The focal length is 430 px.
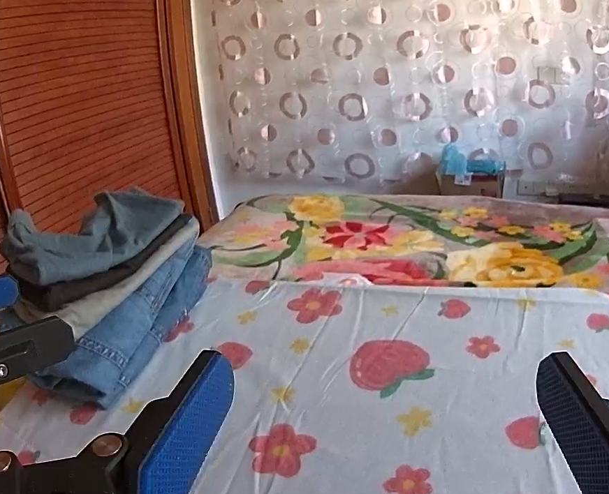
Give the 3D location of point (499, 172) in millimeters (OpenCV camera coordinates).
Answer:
(860, -337, 1798)

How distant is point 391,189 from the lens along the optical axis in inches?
85.23

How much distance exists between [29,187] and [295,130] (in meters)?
1.531

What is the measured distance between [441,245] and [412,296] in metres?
0.718

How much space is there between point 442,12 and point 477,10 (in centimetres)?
16.2

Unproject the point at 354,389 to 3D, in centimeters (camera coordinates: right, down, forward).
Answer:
(4.0, 12.2, 35.9)

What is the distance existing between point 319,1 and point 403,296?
1.896m

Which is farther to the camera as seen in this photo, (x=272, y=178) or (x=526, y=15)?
(x=272, y=178)

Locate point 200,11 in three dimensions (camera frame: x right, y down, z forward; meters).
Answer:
(-0.630, -1.291, 2.144)

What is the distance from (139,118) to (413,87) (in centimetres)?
127.1

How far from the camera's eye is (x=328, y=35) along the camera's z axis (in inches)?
77.10

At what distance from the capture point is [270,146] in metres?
2.318

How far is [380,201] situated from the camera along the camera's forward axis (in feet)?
4.849

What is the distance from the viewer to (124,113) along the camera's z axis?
1.197 metres

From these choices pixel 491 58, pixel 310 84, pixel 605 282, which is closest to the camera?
pixel 605 282

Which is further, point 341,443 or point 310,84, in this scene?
point 310,84

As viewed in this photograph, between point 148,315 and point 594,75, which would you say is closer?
point 148,315

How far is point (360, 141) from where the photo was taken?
2124 millimetres

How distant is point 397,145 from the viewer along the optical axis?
206.4cm

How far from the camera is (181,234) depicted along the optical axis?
602mm

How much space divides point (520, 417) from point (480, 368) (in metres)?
0.069

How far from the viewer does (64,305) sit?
422mm

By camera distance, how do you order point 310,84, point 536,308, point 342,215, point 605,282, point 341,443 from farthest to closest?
point 310,84, point 342,215, point 605,282, point 536,308, point 341,443
